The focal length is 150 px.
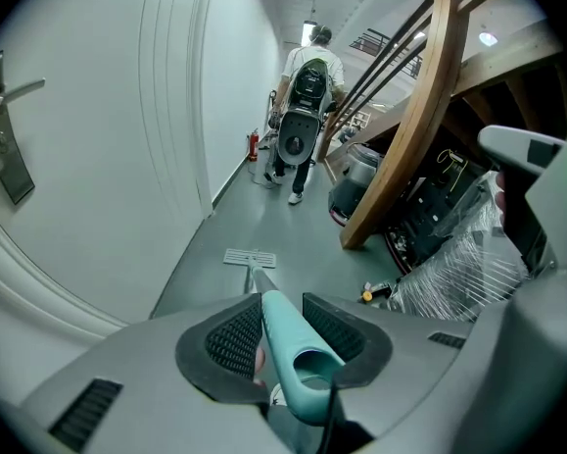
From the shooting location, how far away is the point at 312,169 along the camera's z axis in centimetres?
274.7

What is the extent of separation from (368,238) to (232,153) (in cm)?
197.0

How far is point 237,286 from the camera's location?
994 mm

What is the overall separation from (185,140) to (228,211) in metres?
0.846

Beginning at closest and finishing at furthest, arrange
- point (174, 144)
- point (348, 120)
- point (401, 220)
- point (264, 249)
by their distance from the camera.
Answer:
point (174, 144)
point (264, 249)
point (401, 220)
point (348, 120)

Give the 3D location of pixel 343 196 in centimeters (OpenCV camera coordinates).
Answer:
(65.1, -32.9, 153.5)

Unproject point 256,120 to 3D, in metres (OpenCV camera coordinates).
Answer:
(-0.500, -1.972, 2.347)

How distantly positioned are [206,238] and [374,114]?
769.1 centimetres

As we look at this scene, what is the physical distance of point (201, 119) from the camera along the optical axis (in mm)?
803

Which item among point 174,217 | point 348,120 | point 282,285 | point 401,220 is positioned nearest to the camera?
point 174,217

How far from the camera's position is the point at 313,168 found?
110.24 inches

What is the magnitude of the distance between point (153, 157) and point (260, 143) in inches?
125.05

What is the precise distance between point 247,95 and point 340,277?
96.12 inches

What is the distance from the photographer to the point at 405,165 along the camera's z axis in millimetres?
779

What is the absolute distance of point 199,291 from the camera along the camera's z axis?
0.904 metres

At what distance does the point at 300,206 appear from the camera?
1.807 metres

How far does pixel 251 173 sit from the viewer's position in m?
2.205

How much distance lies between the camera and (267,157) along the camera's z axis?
9.137 ft

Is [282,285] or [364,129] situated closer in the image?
[282,285]

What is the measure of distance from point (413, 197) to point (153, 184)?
7.212ft

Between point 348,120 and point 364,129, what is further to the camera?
point 348,120

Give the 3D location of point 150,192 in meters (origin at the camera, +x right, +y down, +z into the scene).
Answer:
(-0.696, -0.176, 0.606)

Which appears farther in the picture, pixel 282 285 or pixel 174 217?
pixel 282 285
